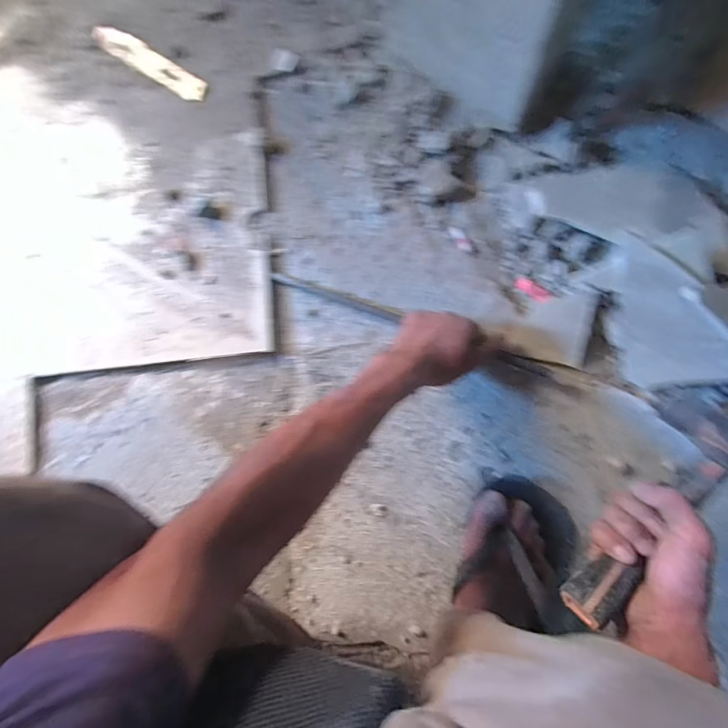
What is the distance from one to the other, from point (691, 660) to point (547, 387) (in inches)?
10.78

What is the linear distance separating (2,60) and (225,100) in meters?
0.386

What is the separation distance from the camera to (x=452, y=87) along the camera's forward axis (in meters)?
0.500

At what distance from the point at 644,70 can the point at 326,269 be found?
1.533 ft

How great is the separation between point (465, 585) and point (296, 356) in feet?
1.138

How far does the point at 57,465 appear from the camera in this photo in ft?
1.964

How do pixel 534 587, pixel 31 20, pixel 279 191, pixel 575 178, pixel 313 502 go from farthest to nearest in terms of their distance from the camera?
pixel 31 20 → pixel 279 191 → pixel 575 178 → pixel 534 587 → pixel 313 502

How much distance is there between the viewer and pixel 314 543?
53.0 centimetres

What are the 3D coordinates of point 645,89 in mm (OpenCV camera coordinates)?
(349, -339, 496)

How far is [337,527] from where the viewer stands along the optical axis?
20.64 inches

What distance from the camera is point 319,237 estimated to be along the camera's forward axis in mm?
551

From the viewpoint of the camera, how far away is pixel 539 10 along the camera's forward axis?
354 millimetres

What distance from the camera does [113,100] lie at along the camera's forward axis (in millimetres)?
597

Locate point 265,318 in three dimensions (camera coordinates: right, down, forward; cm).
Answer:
(-13.4, -6.1, 54.5)

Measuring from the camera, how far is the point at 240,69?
570 mm

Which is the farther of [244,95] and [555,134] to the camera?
[244,95]

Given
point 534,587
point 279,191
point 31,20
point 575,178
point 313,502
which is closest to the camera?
point 313,502

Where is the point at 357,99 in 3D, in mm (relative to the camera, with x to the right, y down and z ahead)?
(-8, -357, 540)

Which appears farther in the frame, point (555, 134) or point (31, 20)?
point (31, 20)

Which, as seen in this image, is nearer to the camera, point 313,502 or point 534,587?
point 313,502

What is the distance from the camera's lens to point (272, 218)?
557mm

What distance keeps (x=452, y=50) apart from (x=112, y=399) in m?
0.636

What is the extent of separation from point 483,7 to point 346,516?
0.581 metres
